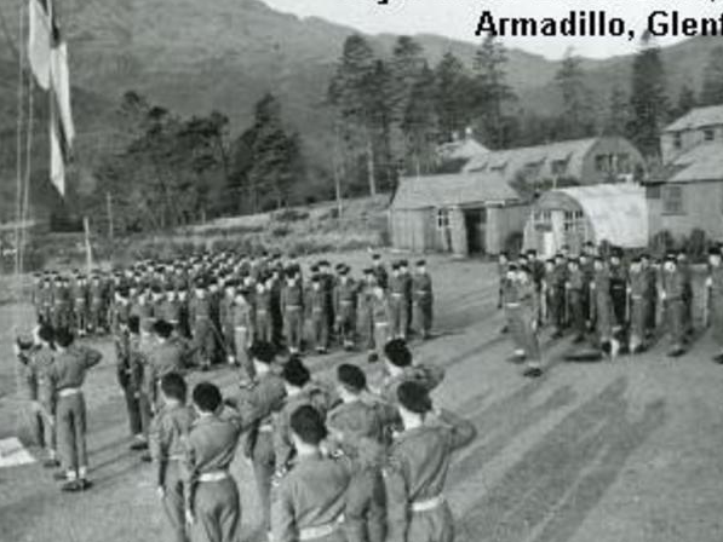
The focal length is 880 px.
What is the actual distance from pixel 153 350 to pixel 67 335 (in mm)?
1036

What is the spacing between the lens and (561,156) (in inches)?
2430

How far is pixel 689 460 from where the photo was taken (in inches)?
403

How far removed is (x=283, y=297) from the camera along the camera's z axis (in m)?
18.5

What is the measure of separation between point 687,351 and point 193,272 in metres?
13.2

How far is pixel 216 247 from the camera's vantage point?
49.1 metres

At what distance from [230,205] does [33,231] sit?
56.0 feet

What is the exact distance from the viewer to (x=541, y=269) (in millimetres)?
20784

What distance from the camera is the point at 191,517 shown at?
7.10 metres

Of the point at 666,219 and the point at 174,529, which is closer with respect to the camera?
the point at 174,529

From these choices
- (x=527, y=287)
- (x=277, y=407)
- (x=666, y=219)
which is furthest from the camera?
(x=666, y=219)

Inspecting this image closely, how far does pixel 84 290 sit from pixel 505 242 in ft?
69.6

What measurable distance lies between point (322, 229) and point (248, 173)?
2197 cm

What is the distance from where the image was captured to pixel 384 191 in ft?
260

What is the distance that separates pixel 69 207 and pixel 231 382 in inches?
177

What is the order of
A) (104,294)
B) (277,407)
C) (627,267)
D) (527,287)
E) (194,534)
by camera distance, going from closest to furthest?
(194,534)
(277,407)
(527,287)
(627,267)
(104,294)

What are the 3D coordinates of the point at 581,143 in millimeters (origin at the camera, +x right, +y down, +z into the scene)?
(15572, -9030, 62163)

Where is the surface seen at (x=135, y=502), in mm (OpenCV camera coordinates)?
(-2635, 2698, 10251)

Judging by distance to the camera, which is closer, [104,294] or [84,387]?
[84,387]

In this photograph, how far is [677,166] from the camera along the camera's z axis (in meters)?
34.1

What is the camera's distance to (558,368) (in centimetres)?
1579

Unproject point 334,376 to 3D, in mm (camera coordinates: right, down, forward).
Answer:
(-492, 1955, 16258)

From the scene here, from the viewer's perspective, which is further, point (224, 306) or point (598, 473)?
point (224, 306)
